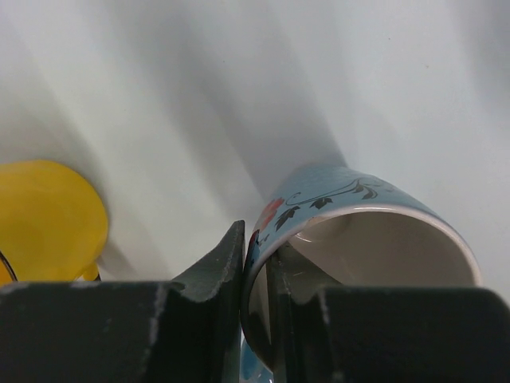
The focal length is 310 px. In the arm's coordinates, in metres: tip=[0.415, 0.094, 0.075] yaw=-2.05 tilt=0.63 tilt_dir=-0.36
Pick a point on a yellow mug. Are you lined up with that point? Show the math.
Yellow mug: pixel (53, 219)
Going straight down, the gripper lands at: (264, 198)
Offset right in the image ≈ -0.108 m
Offset up in the image ≈ 0.000 m
Image right, in the arm's axes = (cos(yaw), sin(yaw)) = (cos(-2.05), sin(-2.05)) = (-0.461, -0.887)
Image up, in the arm's axes = (-sin(yaw), cos(yaw)) = (0.887, -0.461)
Move = offset right × image right + offset up × image up = -0.108 × (-0.461, -0.887) + 0.000 × (0.887, -0.461) = (0.050, 0.096) m
Goal = tip + move = (0.415, 0.094) + (0.050, 0.096) = (0.465, 0.190) m
Length of the move = √(0.050² + 0.096²) = 0.108 m
Lined up (within 0.02 m)? 0.108 ≥ 0.02, so no
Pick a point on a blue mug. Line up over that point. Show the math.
Blue mug: pixel (362, 229)
Going straight down, the gripper lands at: (264, 198)
Offset right in the image ≈ 0.058 m
Offset up in the image ≈ -0.012 m
Image right, in the arm's axes = (cos(yaw), sin(yaw)) = (cos(-2.05), sin(-2.05)) = (-0.461, -0.887)
Image up, in the arm's axes = (-sin(yaw), cos(yaw)) = (0.887, -0.461)
Move = offset right × image right + offset up × image up = 0.058 × (-0.461, -0.887) + (-0.012) × (0.887, -0.461) = (-0.037, -0.046) m
Goal = tip + move = (0.415, 0.094) + (-0.037, -0.046) = (0.378, 0.048) m
Length of the move = √((-0.037)² + (-0.046)²) = 0.059 m
Lined up already (within 0.02 m)? 0.059 ≥ 0.02, so no
